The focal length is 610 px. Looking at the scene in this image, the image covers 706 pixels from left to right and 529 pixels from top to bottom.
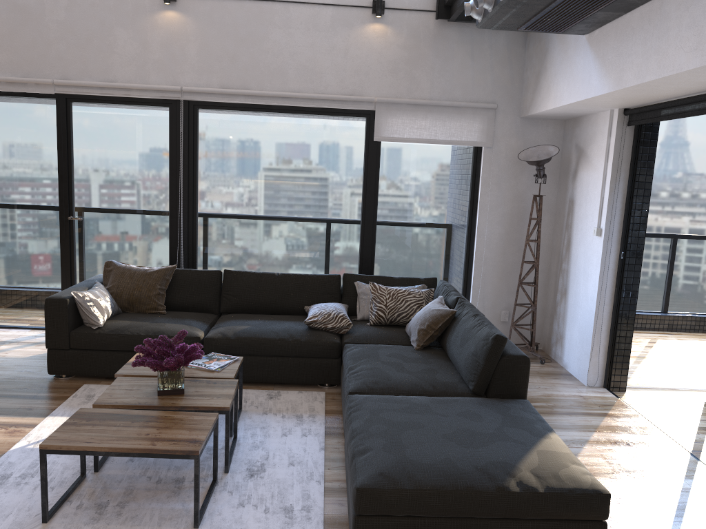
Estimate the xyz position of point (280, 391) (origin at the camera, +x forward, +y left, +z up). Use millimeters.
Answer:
(4199, 500, -809)

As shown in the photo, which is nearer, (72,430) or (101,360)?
(72,430)

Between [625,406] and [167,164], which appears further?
[167,164]

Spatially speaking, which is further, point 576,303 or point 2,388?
point 576,303

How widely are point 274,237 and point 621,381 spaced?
307cm

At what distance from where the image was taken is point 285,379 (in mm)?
4281

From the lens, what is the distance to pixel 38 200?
528 centimetres

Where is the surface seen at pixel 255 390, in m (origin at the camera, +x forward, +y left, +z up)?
(4.20, 0.67, -0.80)

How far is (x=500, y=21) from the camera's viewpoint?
3.72m

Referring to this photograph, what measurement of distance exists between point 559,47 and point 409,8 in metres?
1.35

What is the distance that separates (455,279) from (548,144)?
1430mm

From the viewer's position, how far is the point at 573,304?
4928 mm

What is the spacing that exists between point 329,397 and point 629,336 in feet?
7.55

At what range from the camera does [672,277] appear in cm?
667

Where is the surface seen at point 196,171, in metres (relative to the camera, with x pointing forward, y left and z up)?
(5.29, 1.36, 0.89)

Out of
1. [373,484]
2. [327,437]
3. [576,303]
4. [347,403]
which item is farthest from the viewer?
[576,303]

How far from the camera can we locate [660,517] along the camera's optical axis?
2.84m

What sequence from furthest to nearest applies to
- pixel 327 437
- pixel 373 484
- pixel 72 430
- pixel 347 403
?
1. pixel 327 437
2. pixel 347 403
3. pixel 72 430
4. pixel 373 484

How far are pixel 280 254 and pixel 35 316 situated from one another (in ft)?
7.38

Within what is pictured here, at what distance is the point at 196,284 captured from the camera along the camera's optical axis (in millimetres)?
4882

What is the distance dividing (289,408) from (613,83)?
276 centimetres

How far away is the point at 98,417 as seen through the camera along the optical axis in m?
2.78

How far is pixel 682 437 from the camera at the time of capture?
3854 millimetres
